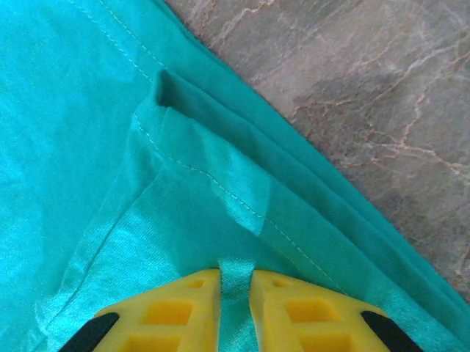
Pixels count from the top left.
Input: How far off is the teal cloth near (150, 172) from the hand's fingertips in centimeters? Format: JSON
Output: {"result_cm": 4.5}
